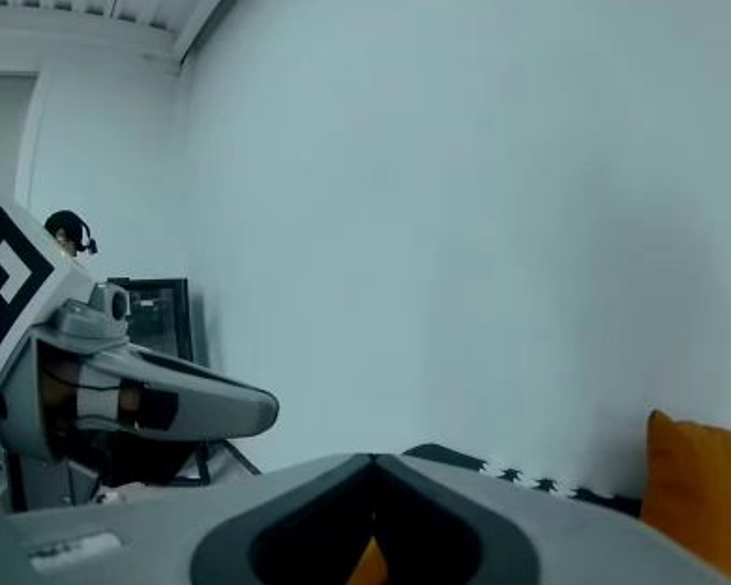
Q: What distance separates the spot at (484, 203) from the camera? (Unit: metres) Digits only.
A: 0.452
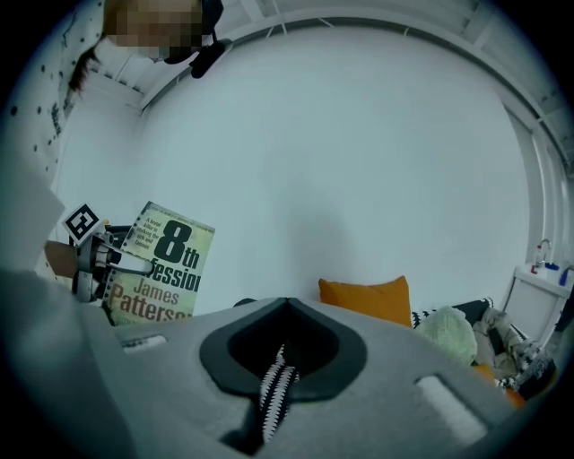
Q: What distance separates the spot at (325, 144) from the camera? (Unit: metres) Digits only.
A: 0.477
